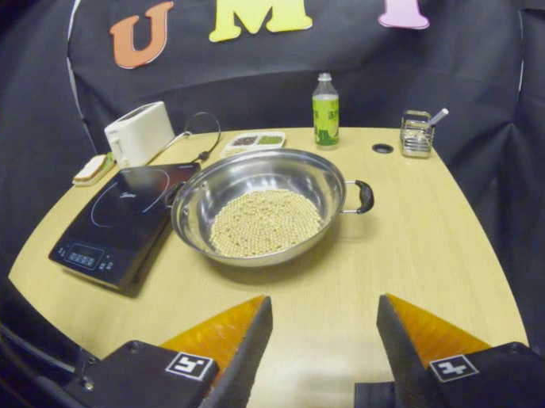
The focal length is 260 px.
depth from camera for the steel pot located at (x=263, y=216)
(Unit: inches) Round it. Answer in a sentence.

The z-distance from the camera to the steel pot located at (x=263, y=216) is 17 inches.

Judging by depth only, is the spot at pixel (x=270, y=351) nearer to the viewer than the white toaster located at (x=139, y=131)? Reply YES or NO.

YES.

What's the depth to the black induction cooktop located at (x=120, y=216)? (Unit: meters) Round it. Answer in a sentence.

The camera sees the black induction cooktop located at (x=120, y=216) at a depth of 0.42 meters.

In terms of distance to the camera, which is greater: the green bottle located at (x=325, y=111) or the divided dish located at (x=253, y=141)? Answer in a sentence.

Of the pair the green bottle located at (x=325, y=111) and the divided dish located at (x=253, y=141), the one farther out is the divided dish.

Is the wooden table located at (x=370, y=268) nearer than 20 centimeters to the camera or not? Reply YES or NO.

NO.

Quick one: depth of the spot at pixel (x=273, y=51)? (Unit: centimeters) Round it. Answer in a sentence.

Relative to the camera, the spot at pixel (x=273, y=51) sits at a depth of 69 centimeters.

